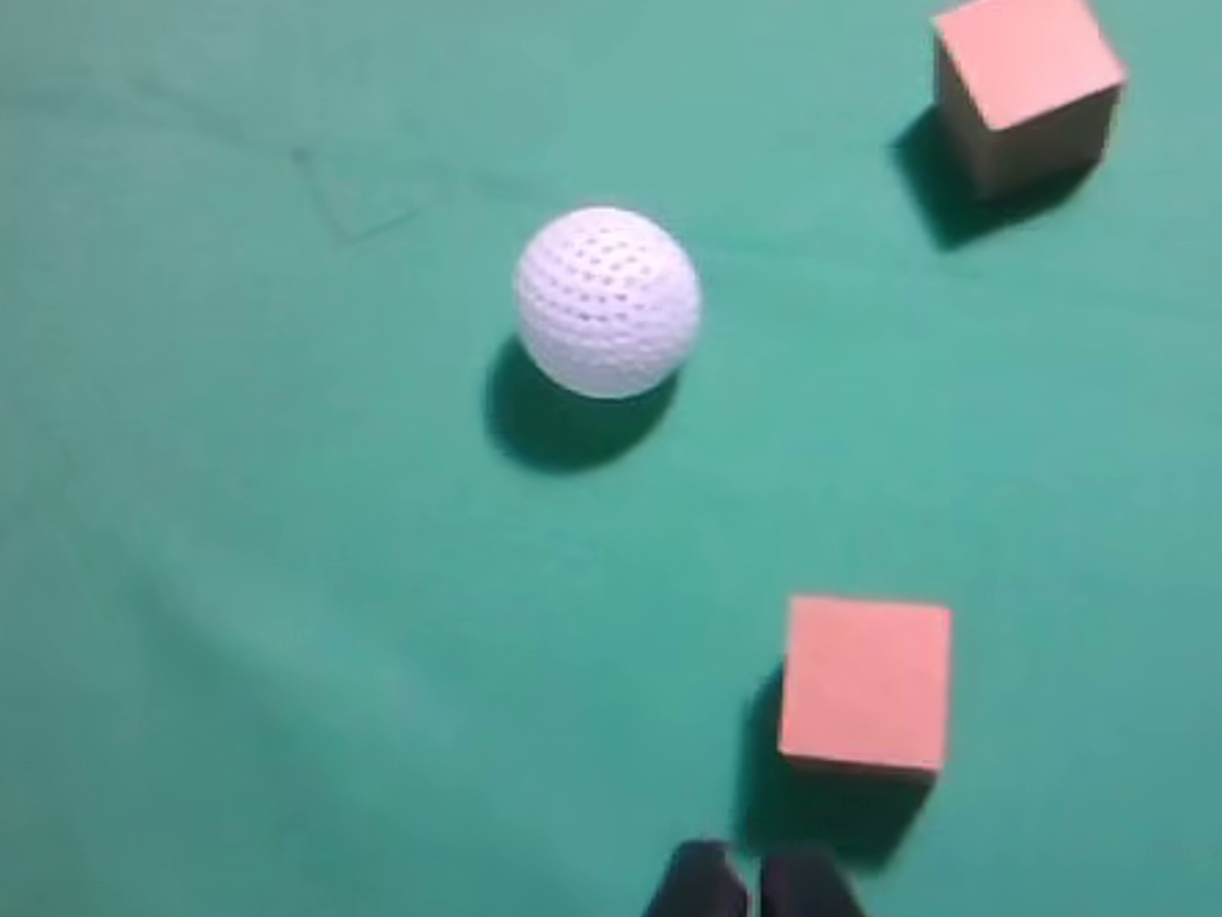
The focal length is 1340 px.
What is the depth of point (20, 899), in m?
0.289
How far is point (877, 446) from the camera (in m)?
0.306
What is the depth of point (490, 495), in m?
0.311
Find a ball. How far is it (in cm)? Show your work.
Pixel: (602, 300)
Endpoints: (608, 207), (608, 399)
Size in the image = 399 - 207 = 192 px
True size: about 4.2 cm
Distance = focal length * true size / size in the image = 1340 * 4.2 / 192 = 29.3 cm
